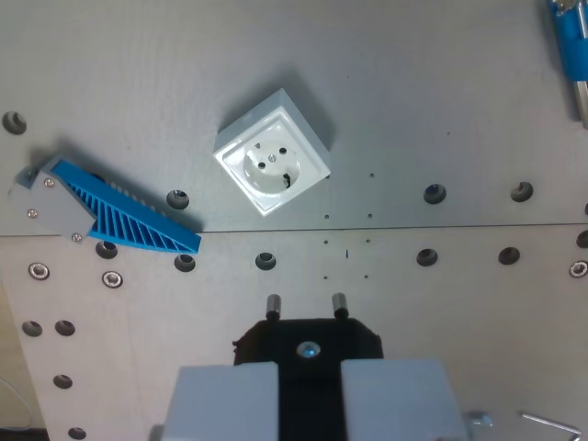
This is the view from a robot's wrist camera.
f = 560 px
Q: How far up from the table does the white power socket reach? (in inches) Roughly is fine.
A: Its top is 2 inches up.
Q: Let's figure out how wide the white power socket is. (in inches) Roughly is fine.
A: My estimate is 3 inches.
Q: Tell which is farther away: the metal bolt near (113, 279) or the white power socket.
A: The metal bolt is further away.
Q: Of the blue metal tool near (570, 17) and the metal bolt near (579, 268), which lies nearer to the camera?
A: The blue metal tool is nearer the lens.
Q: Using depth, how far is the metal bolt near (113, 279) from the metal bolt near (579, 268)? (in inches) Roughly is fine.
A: About 16 inches.
